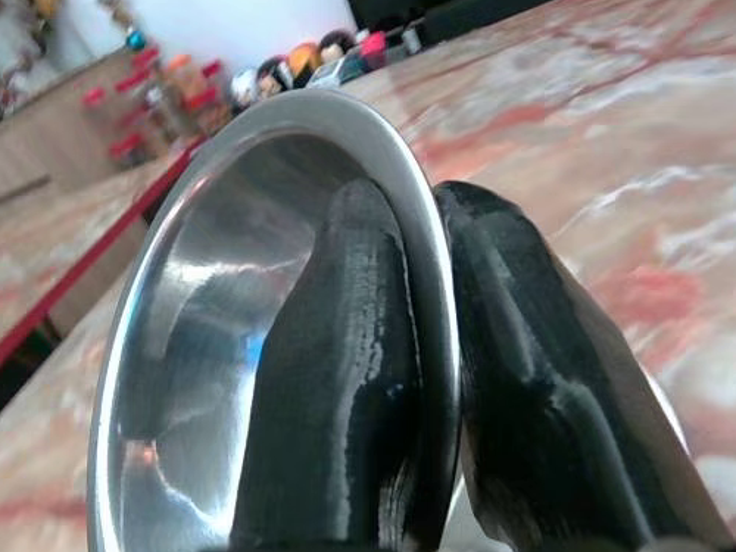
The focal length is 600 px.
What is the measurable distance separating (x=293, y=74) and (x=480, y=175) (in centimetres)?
144.2

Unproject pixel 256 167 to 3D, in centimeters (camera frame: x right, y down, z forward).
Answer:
(-2.7, -2.7, 14.3)

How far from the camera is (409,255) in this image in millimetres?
78

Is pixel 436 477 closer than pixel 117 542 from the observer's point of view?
Yes

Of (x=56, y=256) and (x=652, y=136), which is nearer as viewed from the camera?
(x=652, y=136)

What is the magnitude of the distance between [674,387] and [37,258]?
3.024 feet

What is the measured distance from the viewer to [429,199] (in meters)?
0.081

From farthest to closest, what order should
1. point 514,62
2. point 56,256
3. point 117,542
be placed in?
point 56,256
point 514,62
point 117,542

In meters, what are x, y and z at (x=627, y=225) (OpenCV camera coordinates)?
(0.145, -0.028, 0.335)

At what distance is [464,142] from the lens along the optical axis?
53.2 centimetres

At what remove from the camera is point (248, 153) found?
5.54 inches

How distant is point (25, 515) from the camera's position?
0.373 metres

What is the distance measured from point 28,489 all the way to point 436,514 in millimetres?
420

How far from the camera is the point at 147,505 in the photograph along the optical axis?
147 millimetres

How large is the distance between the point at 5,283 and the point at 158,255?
0.854 m

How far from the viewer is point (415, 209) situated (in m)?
0.081

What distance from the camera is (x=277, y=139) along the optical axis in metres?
0.130

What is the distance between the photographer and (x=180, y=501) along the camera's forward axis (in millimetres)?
150

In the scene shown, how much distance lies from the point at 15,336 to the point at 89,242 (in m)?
0.189

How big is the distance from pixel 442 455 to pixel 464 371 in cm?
1.0

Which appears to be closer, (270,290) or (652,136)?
(270,290)

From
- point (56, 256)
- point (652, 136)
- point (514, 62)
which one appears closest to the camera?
point (652, 136)

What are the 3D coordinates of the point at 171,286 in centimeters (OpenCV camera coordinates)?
(-5.5, 0.3, 16.4)
